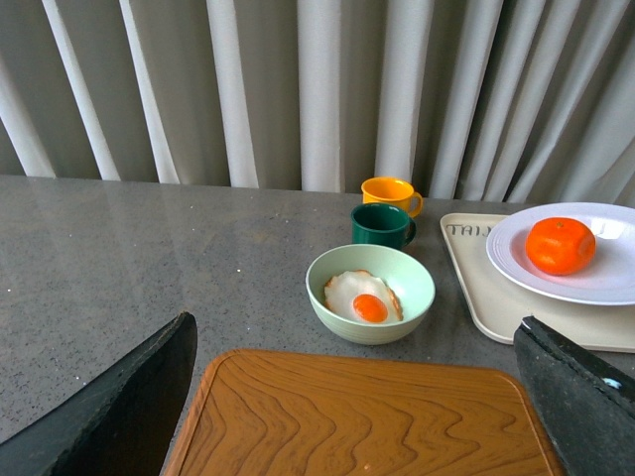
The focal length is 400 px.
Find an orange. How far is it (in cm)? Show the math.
Location: (561, 243)
Endpoints: (560, 217), (560, 275)
Size in the image = 275 - 217 = 58 px
Actual size ≈ 7.2 cm
Distance from the camera = focal length · actual size / size in the image = 400 · 7.2 / 58 = 49.7 cm
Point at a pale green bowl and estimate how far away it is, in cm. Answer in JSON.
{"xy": [407, 277], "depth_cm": 43.9}
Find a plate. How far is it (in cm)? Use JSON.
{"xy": [605, 283], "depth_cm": 48.9}
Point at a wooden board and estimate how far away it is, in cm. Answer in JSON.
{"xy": [272, 412], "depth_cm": 32.4}
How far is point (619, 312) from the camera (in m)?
0.444
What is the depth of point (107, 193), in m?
0.692
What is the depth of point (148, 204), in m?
0.661
